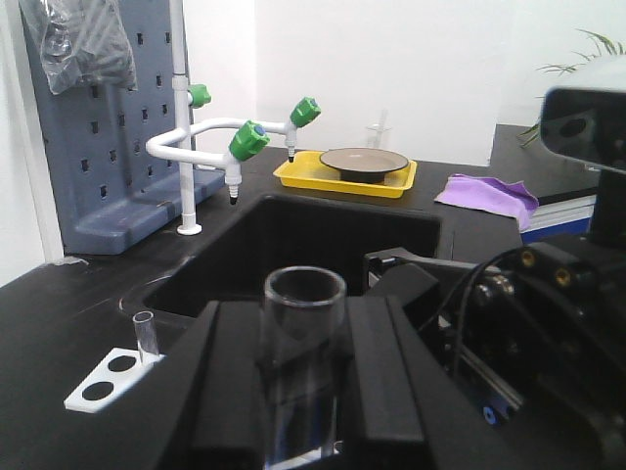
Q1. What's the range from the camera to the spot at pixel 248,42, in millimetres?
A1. around 1419 millimetres

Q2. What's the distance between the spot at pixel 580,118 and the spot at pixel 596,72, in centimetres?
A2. around 1.8 centimetres

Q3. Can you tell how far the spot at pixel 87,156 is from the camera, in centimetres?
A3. around 80.3 centimetres

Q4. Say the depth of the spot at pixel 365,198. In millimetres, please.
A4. around 1093 millimetres

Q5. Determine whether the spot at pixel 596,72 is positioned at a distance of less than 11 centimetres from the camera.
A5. nope

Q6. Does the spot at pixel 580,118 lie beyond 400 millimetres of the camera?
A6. nope

